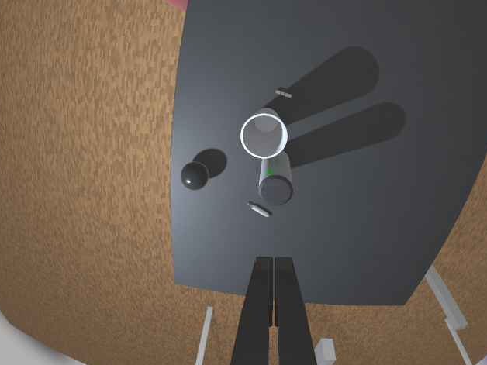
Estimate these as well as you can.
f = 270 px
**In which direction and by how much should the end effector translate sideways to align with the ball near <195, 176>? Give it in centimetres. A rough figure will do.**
15 to the left

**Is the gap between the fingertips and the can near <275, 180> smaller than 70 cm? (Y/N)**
Y

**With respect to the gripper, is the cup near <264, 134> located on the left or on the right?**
left

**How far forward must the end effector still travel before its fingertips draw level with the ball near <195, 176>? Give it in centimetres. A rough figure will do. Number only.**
34

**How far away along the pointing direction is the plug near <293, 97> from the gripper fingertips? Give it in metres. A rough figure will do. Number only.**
0.38

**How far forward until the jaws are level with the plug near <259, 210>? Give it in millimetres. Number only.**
378

